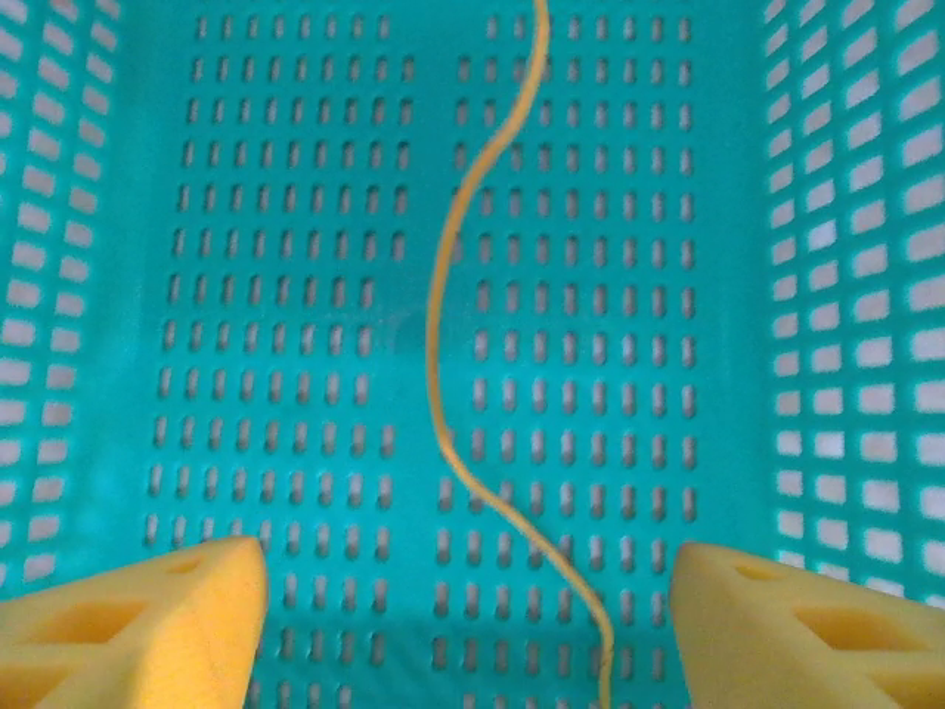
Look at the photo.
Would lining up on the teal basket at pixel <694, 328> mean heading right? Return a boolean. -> True
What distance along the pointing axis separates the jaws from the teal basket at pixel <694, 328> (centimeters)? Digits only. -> 9.2
